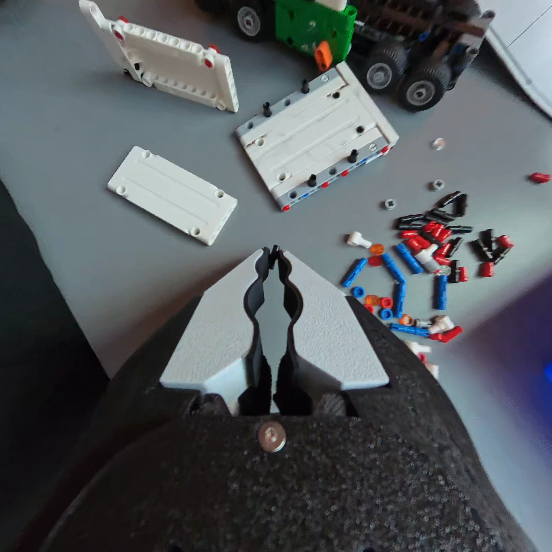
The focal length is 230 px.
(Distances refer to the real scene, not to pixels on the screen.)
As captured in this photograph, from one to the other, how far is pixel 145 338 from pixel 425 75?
26.2 cm

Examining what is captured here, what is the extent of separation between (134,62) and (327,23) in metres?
0.142

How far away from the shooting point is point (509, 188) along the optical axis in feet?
0.565

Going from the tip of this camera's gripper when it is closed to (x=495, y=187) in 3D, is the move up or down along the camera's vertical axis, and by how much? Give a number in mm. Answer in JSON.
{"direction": "up", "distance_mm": 50}

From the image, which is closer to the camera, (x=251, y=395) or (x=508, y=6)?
(x=251, y=395)

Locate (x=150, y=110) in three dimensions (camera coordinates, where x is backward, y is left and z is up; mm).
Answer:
(-186, 101, 133)

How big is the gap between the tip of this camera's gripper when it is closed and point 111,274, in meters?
0.121

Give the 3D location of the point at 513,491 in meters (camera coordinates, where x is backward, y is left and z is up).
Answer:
(-0.143, -0.147, -0.133)

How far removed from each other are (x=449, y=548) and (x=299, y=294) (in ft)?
0.234

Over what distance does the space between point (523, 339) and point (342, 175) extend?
0.545ft

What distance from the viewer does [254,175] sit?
178 millimetres

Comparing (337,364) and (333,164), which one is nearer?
(337,364)

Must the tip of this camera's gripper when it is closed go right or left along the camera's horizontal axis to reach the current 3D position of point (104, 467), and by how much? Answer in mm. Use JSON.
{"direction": "left", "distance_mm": 33}

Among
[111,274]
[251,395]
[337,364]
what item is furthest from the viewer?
[111,274]

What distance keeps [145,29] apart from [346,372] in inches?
9.02

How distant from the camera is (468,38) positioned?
151 mm

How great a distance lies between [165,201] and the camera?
16.8 centimetres

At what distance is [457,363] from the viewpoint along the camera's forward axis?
0.155 metres

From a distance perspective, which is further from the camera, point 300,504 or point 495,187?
point 495,187

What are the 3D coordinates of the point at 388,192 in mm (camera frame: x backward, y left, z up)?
(-174, -84, 63)

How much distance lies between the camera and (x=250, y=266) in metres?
0.115

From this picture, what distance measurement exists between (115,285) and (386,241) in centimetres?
19.9

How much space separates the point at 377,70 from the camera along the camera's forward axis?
169 millimetres

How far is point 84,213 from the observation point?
175 millimetres

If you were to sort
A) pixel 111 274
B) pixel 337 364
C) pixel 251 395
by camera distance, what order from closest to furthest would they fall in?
pixel 337 364 → pixel 251 395 → pixel 111 274

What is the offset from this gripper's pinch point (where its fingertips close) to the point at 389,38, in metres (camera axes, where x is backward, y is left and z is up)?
(-0.016, -0.084, 0.158)

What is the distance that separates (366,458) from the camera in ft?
0.151
